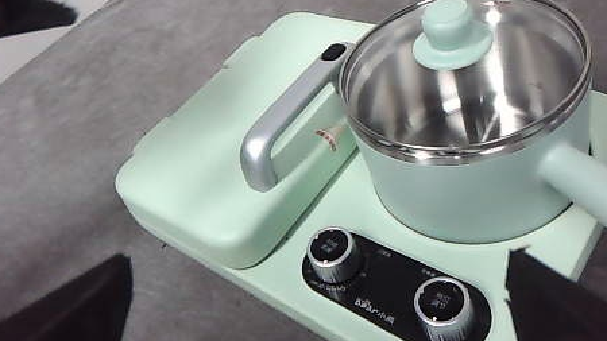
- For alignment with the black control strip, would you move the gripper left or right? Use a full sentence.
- To bring the tool in line with the black control strip, nudge it right.
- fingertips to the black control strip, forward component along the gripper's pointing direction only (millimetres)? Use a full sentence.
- The axial distance from the jaws to the black control strip is 219 millimeters.
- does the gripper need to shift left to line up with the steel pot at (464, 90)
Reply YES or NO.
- NO
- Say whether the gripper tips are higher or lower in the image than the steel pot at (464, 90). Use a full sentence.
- In the image, the gripper tips appear lower than the steel pot at (464, 90).
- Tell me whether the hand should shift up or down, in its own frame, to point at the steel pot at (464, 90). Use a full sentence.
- For pointing at the steel pot at (464, 90), the required vertical shift in the gripper's frame is down.
